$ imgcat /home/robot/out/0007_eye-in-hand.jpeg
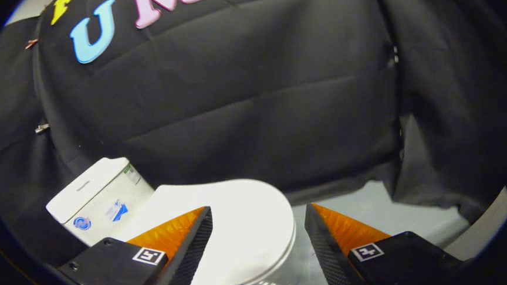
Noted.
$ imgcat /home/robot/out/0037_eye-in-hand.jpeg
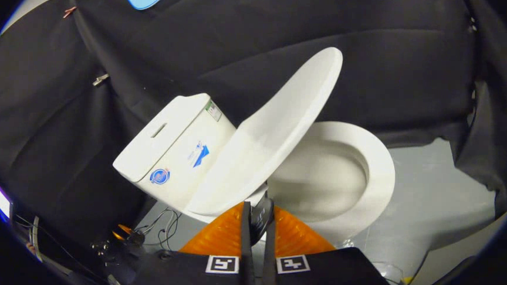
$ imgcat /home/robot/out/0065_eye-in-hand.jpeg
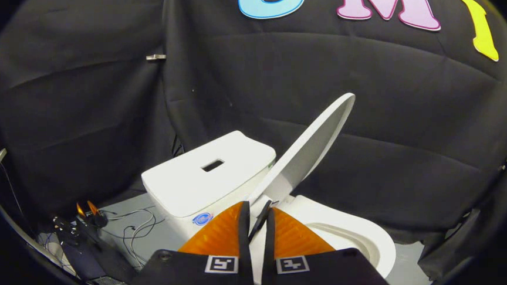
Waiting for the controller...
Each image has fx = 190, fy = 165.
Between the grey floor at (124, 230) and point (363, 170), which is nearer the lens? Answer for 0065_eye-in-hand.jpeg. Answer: point (363, 170)
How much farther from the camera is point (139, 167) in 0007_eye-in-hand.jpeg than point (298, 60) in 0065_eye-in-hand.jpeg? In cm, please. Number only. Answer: 19.0
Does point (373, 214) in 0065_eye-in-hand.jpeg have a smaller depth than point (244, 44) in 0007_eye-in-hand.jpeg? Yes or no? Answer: no
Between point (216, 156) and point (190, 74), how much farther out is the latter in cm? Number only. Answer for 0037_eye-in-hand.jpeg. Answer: 23.8
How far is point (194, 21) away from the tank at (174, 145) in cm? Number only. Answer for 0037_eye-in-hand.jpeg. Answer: 55.8
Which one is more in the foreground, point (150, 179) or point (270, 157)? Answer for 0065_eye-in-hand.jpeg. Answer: point (150, 179)
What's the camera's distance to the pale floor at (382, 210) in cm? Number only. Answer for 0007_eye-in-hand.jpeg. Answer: 57.0
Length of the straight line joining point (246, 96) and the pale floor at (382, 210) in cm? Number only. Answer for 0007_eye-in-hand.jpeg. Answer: 71.2
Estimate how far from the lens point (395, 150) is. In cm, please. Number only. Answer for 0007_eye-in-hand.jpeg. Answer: 71.3
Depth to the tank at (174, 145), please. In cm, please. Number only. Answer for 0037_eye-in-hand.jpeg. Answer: 47.7
